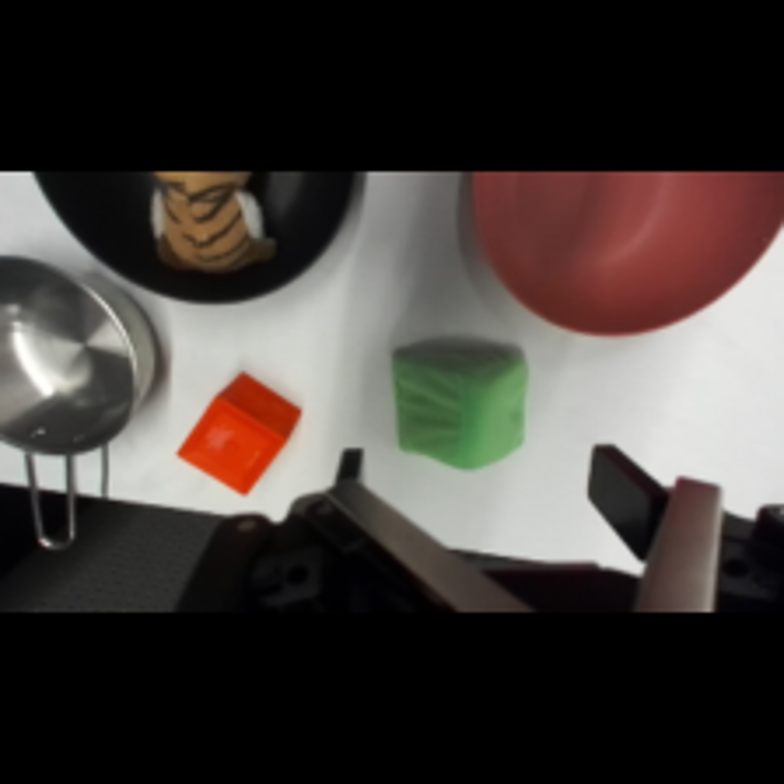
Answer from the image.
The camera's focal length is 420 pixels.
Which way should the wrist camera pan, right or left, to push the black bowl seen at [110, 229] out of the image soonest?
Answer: right
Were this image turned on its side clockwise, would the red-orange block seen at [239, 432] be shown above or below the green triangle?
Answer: above
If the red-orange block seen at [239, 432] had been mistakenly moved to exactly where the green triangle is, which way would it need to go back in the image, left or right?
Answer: left
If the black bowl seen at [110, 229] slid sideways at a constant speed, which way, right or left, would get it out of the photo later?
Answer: right
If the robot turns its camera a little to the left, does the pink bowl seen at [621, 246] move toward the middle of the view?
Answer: no
